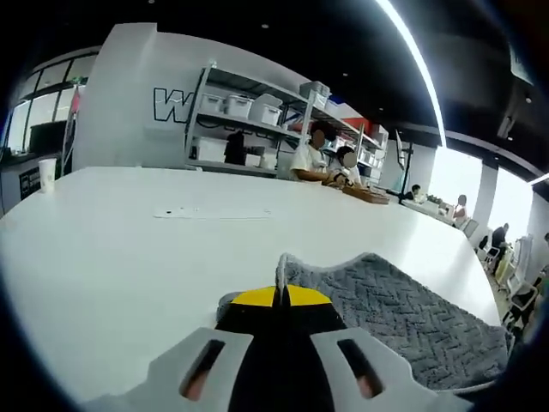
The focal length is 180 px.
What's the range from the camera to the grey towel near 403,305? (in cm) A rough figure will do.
15 centimetres
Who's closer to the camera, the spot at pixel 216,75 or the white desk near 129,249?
The white desk near 129,249
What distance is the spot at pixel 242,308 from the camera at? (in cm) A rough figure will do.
8 centimetres
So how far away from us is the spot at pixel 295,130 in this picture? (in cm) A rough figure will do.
280 centimetres
